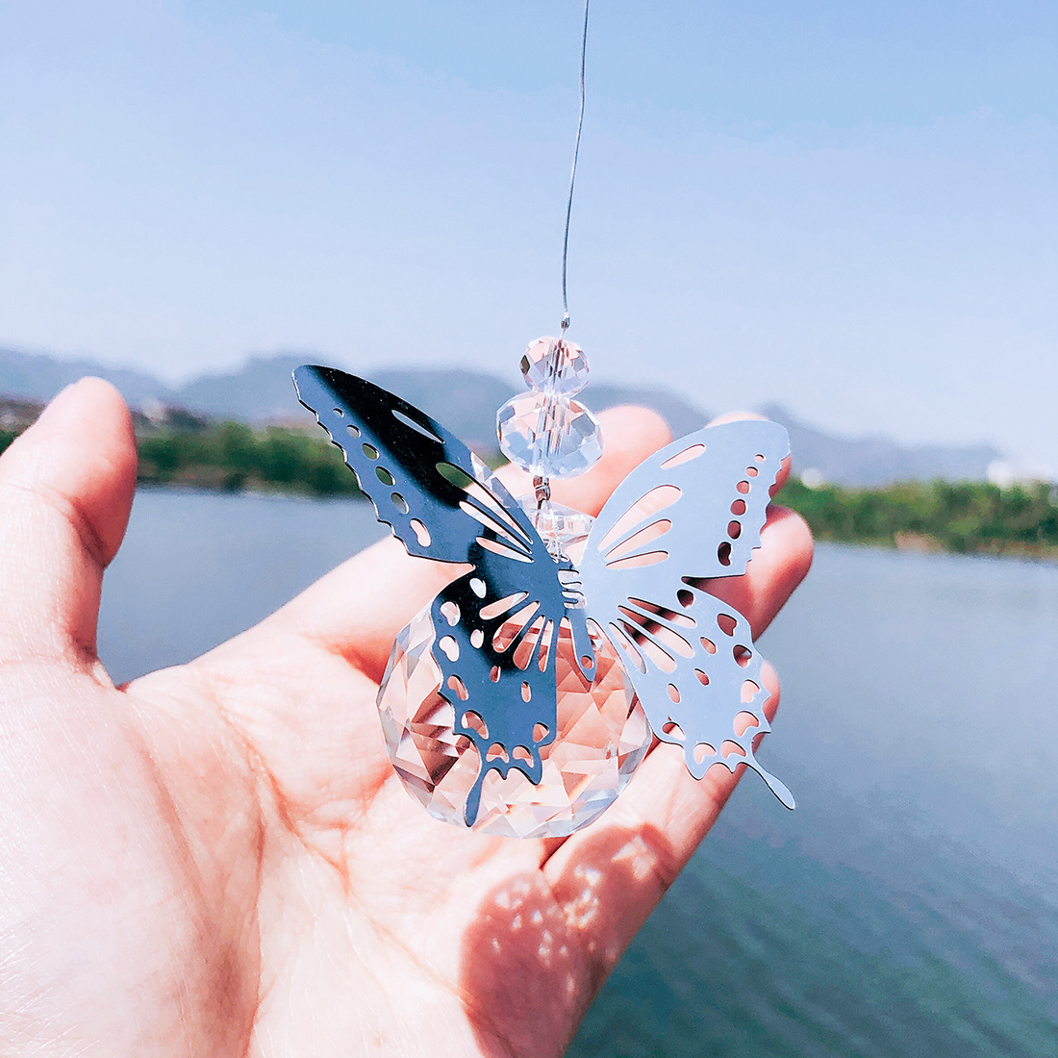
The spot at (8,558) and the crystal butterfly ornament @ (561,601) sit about 3.3 inches from each other.
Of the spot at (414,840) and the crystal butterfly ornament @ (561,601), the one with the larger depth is the spot at (414,840).
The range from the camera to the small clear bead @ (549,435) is 7.5 inches.
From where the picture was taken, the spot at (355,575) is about 9.3 inches away.
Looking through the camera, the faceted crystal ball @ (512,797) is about 6.7 inches away.
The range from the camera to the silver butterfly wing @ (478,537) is 6.4 inches.
